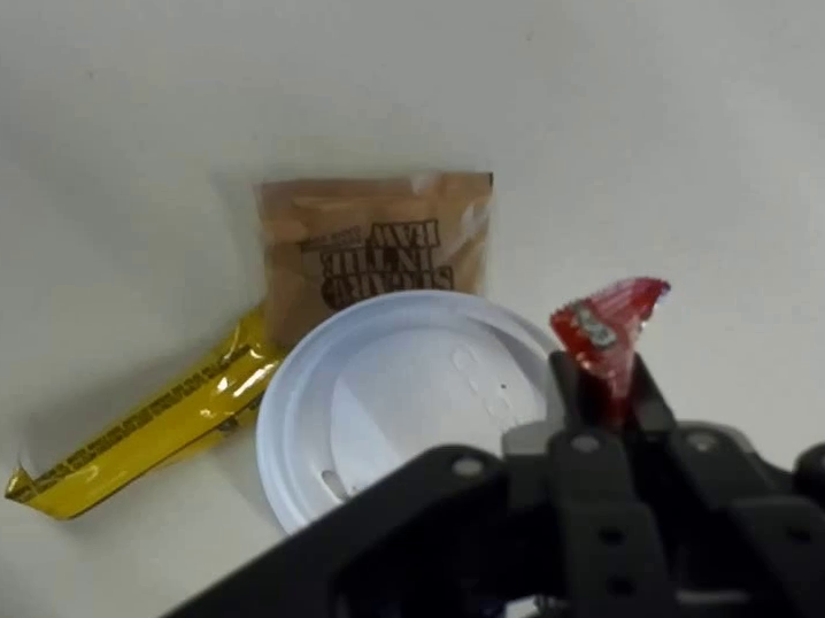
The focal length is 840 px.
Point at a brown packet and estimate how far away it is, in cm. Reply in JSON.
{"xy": [368, 237], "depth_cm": 22.0}
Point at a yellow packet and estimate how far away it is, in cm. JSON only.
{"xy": [184, 418], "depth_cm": 22.9}
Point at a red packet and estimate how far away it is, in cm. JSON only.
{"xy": [598, 323], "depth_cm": 16.0}
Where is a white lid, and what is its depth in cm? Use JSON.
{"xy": [419, 372], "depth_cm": 23.3}
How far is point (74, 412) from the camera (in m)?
0.25
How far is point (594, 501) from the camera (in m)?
0.11
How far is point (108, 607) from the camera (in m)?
0.26
